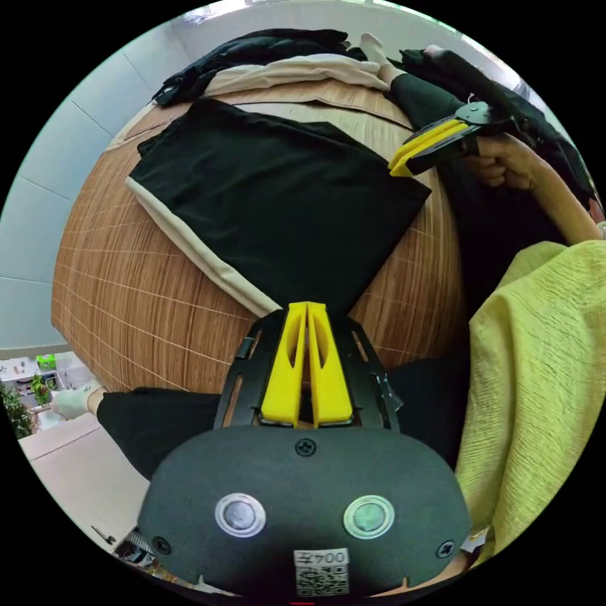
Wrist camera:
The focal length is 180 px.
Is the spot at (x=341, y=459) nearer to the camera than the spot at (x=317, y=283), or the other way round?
spot at (x=341, y=459)
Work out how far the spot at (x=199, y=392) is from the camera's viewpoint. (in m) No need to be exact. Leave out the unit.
0.25
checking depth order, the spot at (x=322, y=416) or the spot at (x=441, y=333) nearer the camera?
spot at (x=322, y=416)
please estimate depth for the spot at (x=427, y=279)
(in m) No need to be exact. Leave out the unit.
0.24
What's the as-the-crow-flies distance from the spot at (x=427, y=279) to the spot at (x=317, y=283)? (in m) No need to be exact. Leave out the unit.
0.18
